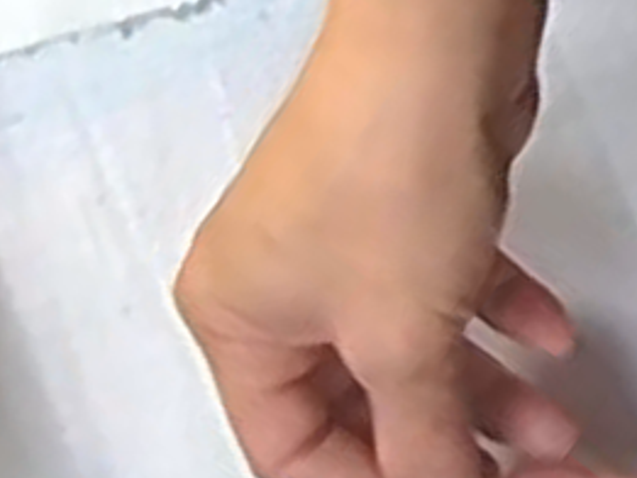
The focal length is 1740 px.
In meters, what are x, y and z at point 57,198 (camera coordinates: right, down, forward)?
(-0.065, -0.010, 0.447)

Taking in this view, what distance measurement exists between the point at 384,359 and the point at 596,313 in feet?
0.342

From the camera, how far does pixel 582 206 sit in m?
0.431

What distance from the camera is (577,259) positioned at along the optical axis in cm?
42.8

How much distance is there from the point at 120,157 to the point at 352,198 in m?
0.136

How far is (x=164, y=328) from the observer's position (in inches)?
17.11

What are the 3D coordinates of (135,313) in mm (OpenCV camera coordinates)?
(-44, 18, 438)

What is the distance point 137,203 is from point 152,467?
0.216 ft

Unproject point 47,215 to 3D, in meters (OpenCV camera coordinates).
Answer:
(-0.067, -0.006, 0.446)

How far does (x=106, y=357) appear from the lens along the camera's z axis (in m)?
0.435

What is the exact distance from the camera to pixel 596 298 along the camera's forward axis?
42.6cm

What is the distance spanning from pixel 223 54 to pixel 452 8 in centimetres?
14.3

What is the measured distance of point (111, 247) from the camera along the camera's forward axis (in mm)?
442

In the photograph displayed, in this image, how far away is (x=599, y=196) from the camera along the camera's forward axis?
1.415 feet

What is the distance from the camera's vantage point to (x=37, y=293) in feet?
1.449

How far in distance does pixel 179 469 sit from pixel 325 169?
12.7 centimetres

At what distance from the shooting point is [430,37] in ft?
1.043
